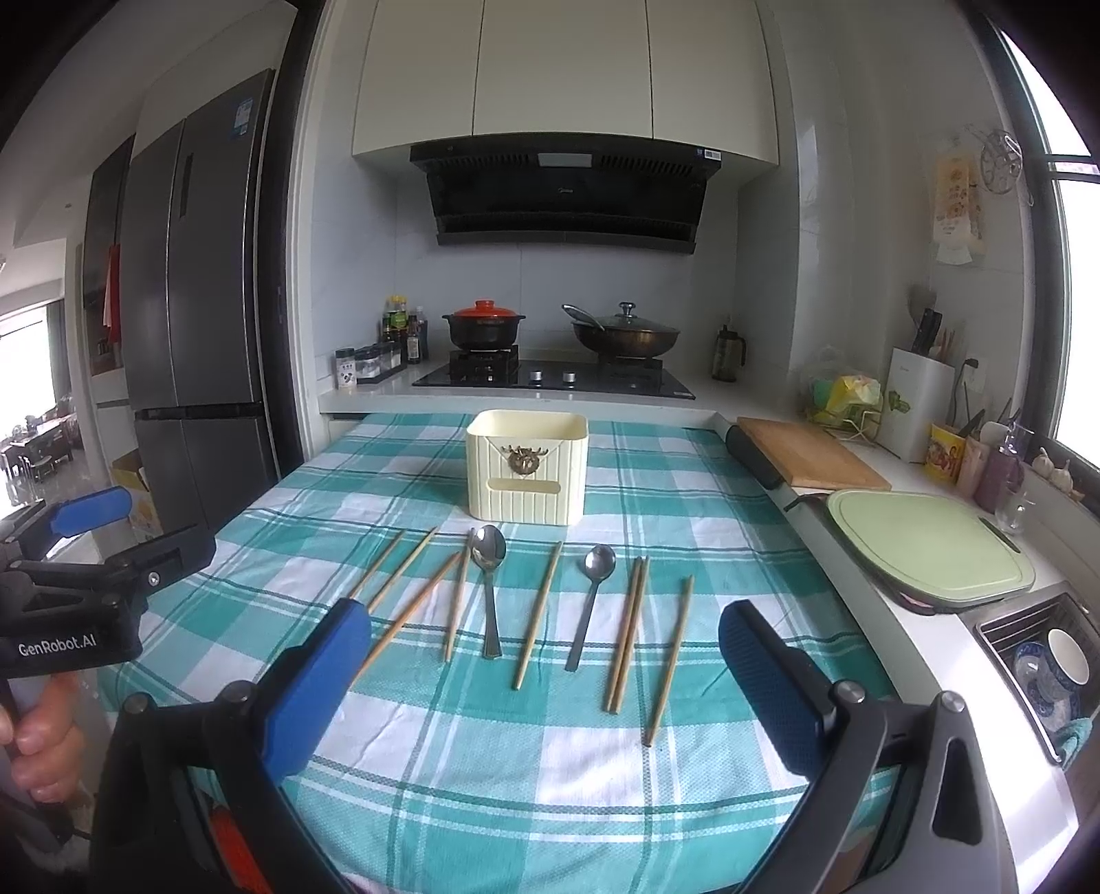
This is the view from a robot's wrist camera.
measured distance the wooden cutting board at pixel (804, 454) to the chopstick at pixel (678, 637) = 47cm.
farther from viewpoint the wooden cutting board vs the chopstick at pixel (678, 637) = The wooden cutting board.
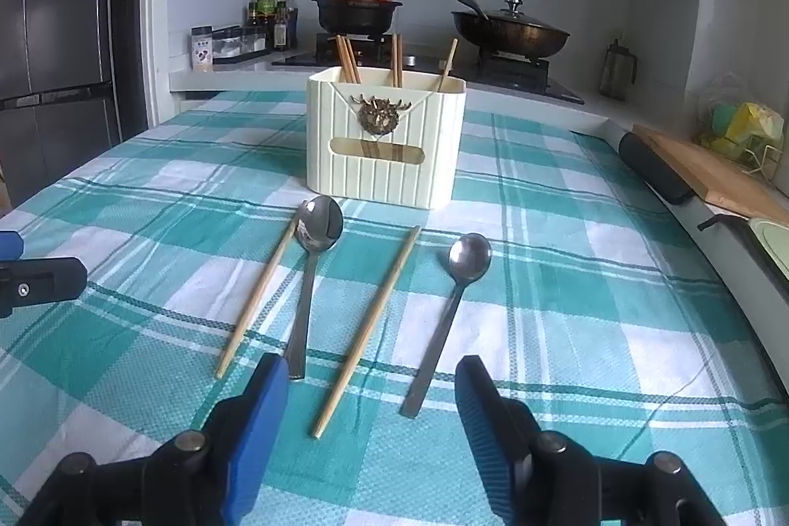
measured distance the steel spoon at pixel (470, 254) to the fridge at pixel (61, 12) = 127cm.
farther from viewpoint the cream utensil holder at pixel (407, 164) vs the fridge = The fridge.
